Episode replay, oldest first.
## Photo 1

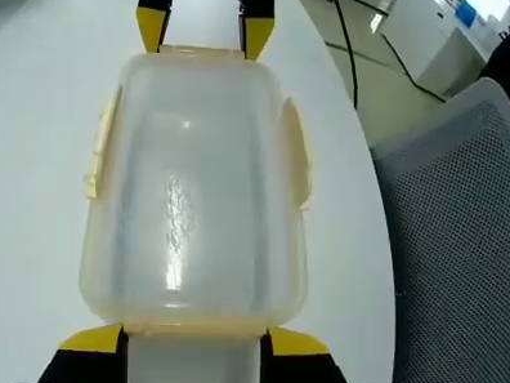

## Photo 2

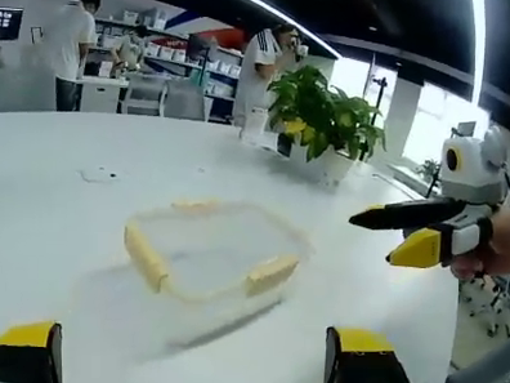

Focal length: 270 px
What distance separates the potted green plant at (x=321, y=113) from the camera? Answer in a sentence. From the viewpoint of this photo, the potted green plant at (x=321, y=113) is 28.9 inches away.
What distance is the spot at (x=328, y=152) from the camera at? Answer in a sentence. The spot at (x=328, y=152) is at a depth of 30.1 inches.
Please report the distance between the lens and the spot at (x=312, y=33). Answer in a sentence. In camera coordinates, the spot at (x=312, y=33) has a depth of 203.3 inches.
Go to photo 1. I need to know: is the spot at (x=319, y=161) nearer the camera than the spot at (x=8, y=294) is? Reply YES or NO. NO
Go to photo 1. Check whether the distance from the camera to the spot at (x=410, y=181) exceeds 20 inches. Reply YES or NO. NO
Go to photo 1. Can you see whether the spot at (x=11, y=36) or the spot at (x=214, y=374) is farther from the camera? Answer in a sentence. Between the spot at (x=11, y=36) and the spot at (x=214, y=374), the greater distance from the camera belongs to the spot at (x=11, y=36).
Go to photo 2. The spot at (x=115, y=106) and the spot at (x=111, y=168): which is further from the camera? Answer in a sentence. Depth comparison of the spot at (x=115, y=106) and the spot at (x=111, y=168): the farther is the spot at (x=115, y=106).
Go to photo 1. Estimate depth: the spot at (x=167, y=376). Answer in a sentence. The spot at (x=167, y=376) lies at roughly 5.8 inches from the camera.
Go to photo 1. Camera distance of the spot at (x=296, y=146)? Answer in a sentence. The depth of the spot at (x=296, y=146) is 5.6 inches.
